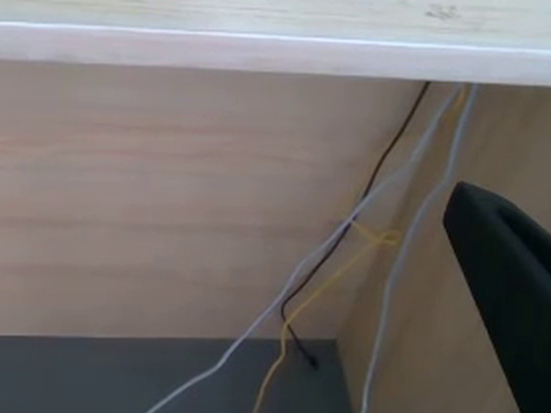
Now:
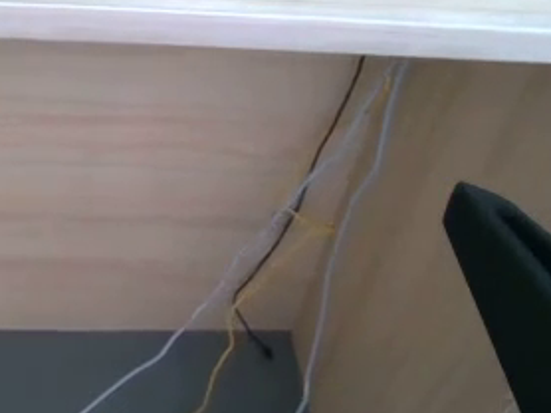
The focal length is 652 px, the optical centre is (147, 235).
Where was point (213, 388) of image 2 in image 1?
[262, 398]
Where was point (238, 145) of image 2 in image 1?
[300, 155]
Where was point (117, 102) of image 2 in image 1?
[181, 111]
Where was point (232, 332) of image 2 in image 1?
[284, 341]
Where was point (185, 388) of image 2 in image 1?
[234, 398]
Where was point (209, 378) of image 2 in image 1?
[257, 388]
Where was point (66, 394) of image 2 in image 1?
[115, 403]
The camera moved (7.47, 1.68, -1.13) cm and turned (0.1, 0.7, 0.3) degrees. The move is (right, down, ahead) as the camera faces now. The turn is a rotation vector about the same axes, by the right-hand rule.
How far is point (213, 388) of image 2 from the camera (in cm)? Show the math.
Same point in image 1: (262, 398)
Lens distortion: small
Without the rotation = (262, 398) rotated by (-0.1, -0.7, -0.3) degrees = (255, 398)
Parallax in x = 255 - 213 = 42 px
Pixels from centre = 255 - 147 = 108 px
Depth = (focal length × move right - pixels from centre × move ahead) / parallax = (652 × 7.47 - 108 × (-1.13)) / 42 = (4870.44 - (-122.04)) / 42 = 4992.48 / 42 = 118.9 cm
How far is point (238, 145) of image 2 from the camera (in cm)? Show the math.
Same point in image 1: (300, 155)
Lens distortion: small
Without the rotation = (300, 155) rotated by (-0.1, -0.7, -0.3) degrees = (291, 156)
Parallax in x = 291 - 238 = 53 px
Pixels from centre = 291 - 147 = 144 px
Depth = (focal length × move right - pixels from centre × move ahead) / parallax = (652 × 7.47 - 144 × (-1.13)) / 53 = (4870.44 - (-162.72)) / 53 = 5033.16 / 53 = 95.0 cm
